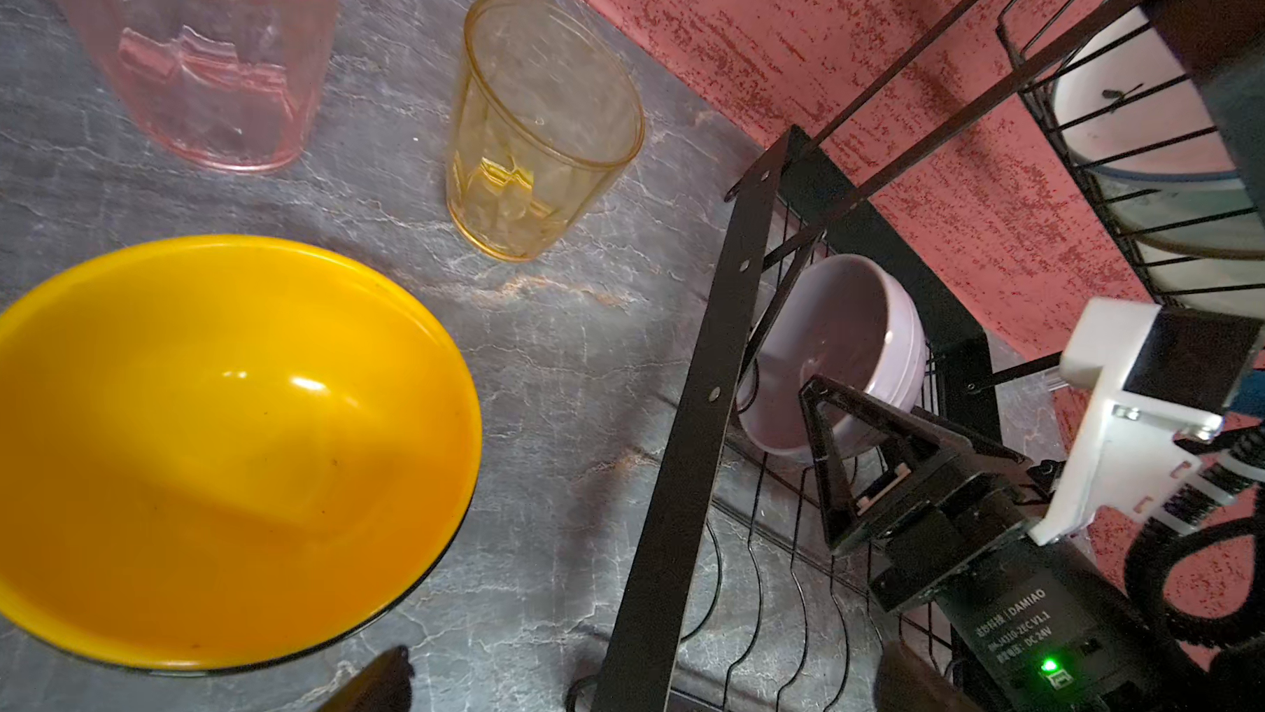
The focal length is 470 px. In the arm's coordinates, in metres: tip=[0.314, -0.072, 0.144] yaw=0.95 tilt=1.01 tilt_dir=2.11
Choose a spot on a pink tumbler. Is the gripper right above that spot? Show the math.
Pink tumbler: at (212, 57)
Going straight down, the gripper lands at: (465, 655)
Gap right in the picture ≈ -0.122 m
Gap up in the picture ≈ 0.171 m
Picture right, in the arm's axes = (cos(yaw), sin(yaw)) = (cos(0.95), sin(0.95)) = (0.582, 0.813)
Picture up, in the arm's axes = (-sin(yaw), cos(yaw)) = (-0.813, 0.582)
Move = gap right · picture right + gap up · picture up = -0.122 · (0.582, 0.813) + 0.171 · (-0.813, 0.582) = (-0.210, 0.000) m
Goal = tip + move = (0.314, -0.072) + (-0.210, 0.000) = (0.104, -0.072) m
Length of the move = √((-0.210)² + 0.000²) = 0.210 m
Lined up (within 0.02 m)? 0.210 ≥ 0.02, so no
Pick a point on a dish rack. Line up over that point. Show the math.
Dish rack: at (725, 708)
Going straight down, the gripper lands at: (465, 655)
Gap right in the picture ≈ 0.137 m
Gap up in the picture ≈ -0.027 m
Picture right, in the arm's axes = (cos(yaw), sin(yaw)) = (cos(0.95), sin(0.95)) = (0.582, 0.813)
Picture up, in the arm's axes = (-sin(yaw), cos(yaw)) = (-0.813, 0.582)
Move = gap right · picture right + gap up · picture up = 0.137 · (0.582, 0.813) + (-0.027) · (-0.813, 0.582) = (0.102, 0.096) m
Goal = tip + move = (0.314, -0.072) + (0.102, 0.096) = (0.416, 0.024) m
Length of the move = √(0.102² + 0.096²) = 0.140 m
Lined up before moving (within 0.02 m)? 0.140 ≥ 0.02, so no
